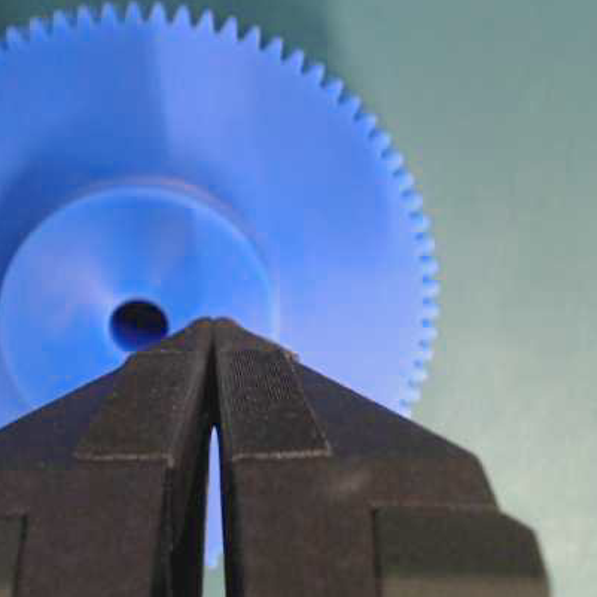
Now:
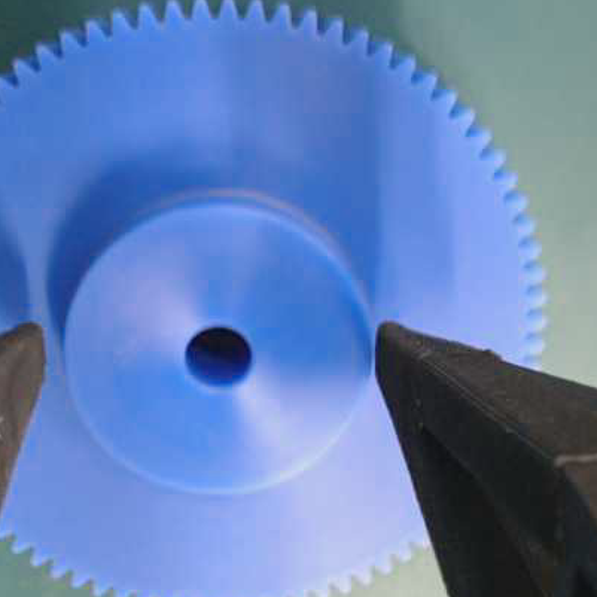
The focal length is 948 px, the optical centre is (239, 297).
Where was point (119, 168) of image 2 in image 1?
[37, 156]
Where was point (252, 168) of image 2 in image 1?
[156, 153]
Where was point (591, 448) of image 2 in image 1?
on the gripper
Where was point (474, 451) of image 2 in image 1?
on the gripper
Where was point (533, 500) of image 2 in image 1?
on the gripper
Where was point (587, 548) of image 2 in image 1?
on the gripper
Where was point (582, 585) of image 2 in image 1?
on the gripper
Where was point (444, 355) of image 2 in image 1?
on the gripper
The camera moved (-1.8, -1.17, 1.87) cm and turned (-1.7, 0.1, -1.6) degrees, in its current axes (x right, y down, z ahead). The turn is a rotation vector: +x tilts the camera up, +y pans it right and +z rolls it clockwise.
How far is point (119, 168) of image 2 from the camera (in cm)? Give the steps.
Same point in image 1: (37, 156)
Lens distortion: small
With the camera's turn undone = (37, 156) rotated by (1.7, -0.1, 1.6) degrees = (39, 121)
Disparity in x = 39 - 119 = -80 px
Pixels from centre = 39 - 239 = -200 px
Depth = (focal length * move right - pixels from centre * move ahead) / disparity = (948 * (-1.8) - (-200) * 1.87) / (-80) = (-1706.4 - (-374)) / (-80) = -1332.4 / (-80) = 16.7 cm
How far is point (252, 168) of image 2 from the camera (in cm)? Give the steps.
Same point in image 1: (156, 153)
Lens distortion: small
With the camera's turn undone = (156, 153) rotated by (1.7, -0.1, 1.6) degrees = (158, 122)
Disparity in x = 158 - 252 = -94 px
Pixels from centre = 158 - 239 = -81 px
Depth = (focal length * move right - pixels from centre * move ahead) / disparity = (948 * (-1.8) - (-81) * 1.87) / (-94) = (-1706.4 - (-151.47)) / (-94) = -1554.93 / (-94) = 16.5 cm
